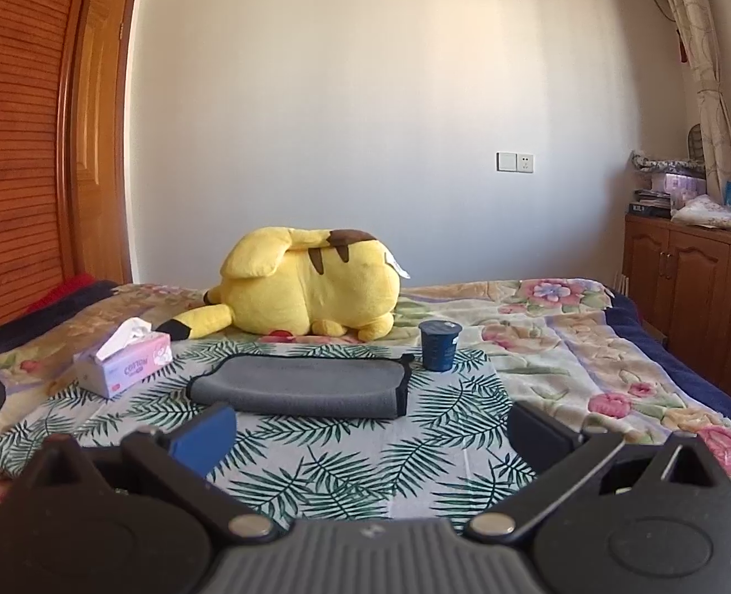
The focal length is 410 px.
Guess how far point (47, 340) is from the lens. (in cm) 66.4 cm
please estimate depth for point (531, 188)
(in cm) 167.8 cm
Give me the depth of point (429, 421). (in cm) 47.7 cm
